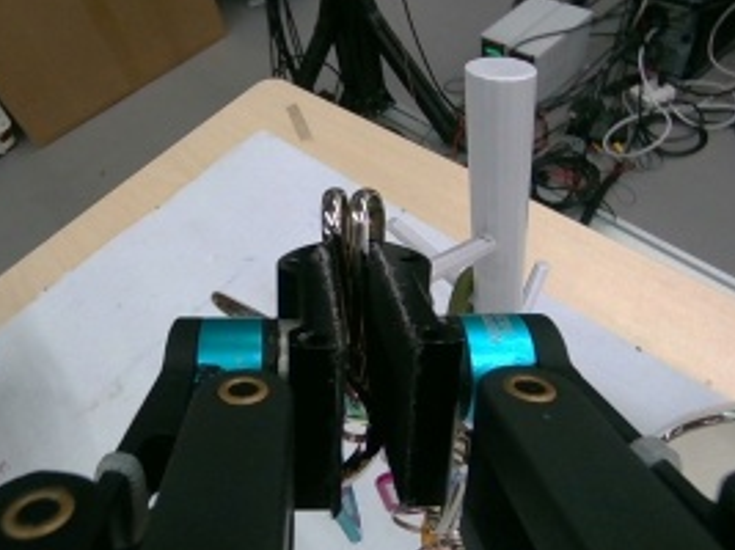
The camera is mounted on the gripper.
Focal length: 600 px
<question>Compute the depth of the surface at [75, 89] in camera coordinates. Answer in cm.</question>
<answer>167.7 cm</answer>
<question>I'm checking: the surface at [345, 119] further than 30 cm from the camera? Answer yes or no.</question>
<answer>Yes</answer>
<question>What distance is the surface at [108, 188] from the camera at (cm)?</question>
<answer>154.8 cm</answer>
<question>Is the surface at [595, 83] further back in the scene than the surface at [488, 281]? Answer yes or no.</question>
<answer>Yes</answer>
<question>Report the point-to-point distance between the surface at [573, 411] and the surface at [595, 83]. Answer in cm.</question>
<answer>159.1 cm</answer>
